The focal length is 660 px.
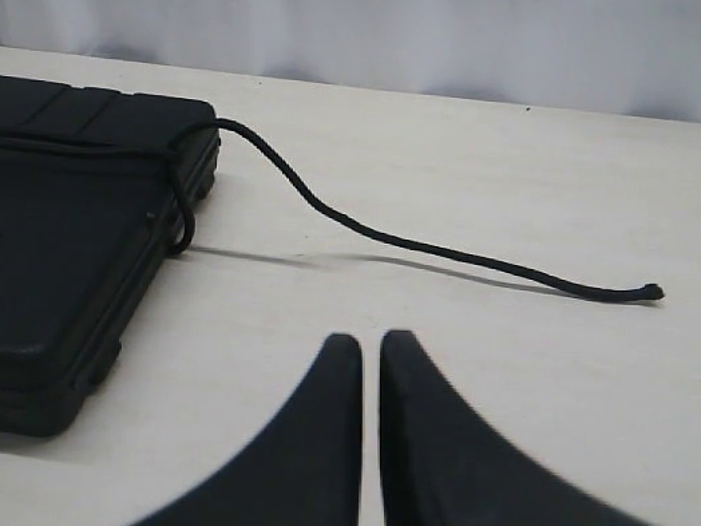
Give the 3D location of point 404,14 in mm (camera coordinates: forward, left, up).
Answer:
(649, -54, 249)

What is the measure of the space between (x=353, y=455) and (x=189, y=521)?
0.027 metres

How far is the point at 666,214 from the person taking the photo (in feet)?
1.754

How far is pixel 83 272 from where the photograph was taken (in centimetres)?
33.1

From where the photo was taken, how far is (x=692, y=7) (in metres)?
0.615

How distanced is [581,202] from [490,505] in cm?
51.2

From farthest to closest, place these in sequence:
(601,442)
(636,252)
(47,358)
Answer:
1. (636,252)
2. (601,442)
3. (47,358)

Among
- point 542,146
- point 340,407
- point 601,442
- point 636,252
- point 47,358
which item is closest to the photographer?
point 340,407

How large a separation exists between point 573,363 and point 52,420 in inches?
11.03

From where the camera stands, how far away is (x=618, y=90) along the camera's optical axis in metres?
0.672

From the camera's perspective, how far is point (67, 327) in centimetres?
30.7

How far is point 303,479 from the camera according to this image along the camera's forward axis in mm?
71

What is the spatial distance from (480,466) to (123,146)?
37.8 cm

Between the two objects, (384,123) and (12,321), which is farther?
(384,123)

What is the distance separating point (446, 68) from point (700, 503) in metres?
0.479

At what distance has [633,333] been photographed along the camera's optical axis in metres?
0.416

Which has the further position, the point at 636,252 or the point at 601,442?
the point at 636,252

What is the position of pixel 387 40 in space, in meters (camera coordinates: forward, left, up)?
(0.667, -0.038, 0.228)

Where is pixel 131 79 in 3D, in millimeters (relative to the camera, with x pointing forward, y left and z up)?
(665, 223, 187)

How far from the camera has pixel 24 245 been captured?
0.341 m

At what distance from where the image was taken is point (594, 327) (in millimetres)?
419

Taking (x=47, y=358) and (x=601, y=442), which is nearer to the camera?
(x=47, y=358)

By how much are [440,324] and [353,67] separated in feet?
1.238
